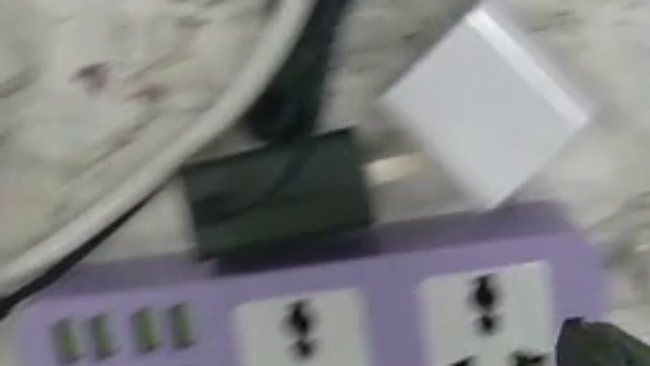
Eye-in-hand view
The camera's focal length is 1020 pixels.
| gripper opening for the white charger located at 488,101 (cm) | 3.8 |
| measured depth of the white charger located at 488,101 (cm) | 25.8 |
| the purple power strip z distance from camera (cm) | 27.0 |
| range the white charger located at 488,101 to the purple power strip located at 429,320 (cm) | 6.0 |
